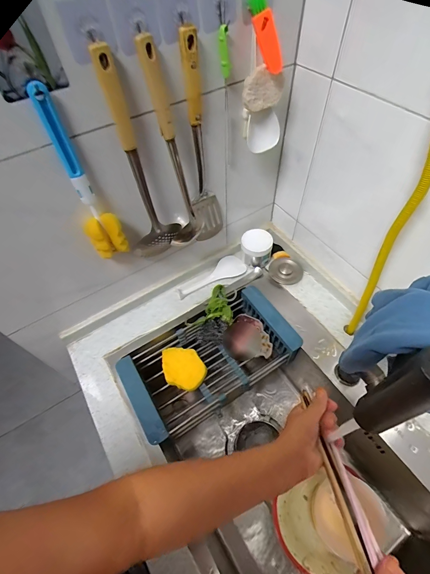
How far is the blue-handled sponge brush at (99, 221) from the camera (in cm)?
42.6
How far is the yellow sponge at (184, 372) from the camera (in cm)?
67.3
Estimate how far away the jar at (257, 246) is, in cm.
74.0
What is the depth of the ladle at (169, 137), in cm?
47.0
